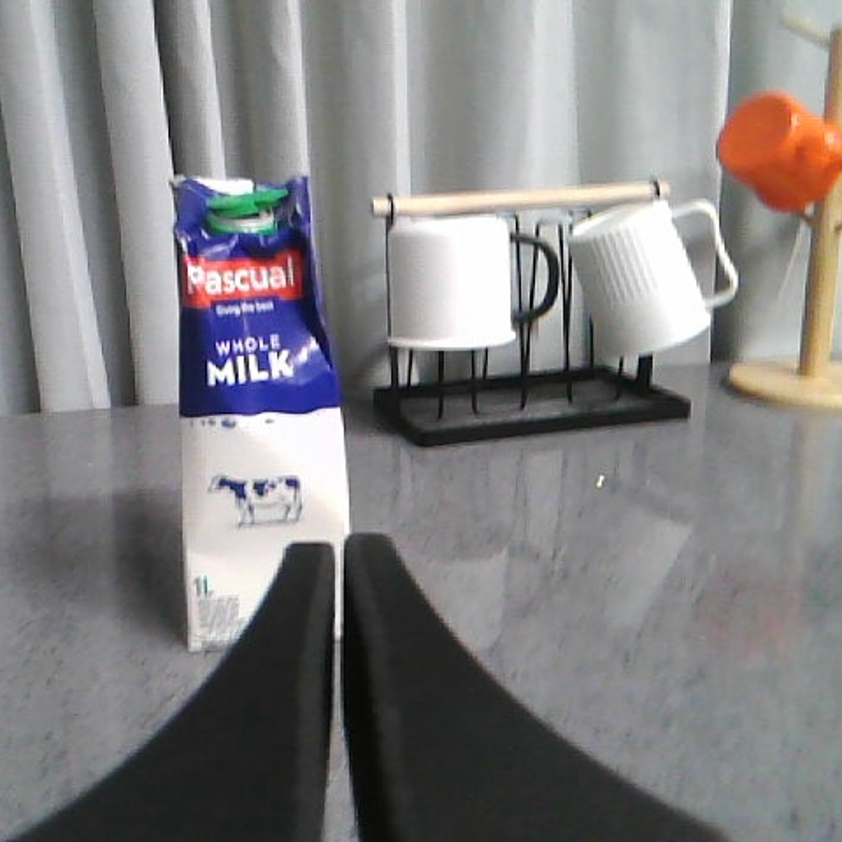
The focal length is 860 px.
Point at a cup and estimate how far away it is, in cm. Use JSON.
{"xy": [644, 302], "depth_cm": 62.9}
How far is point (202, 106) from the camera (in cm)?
72.8
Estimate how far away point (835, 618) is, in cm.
39.2
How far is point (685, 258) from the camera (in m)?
0.633
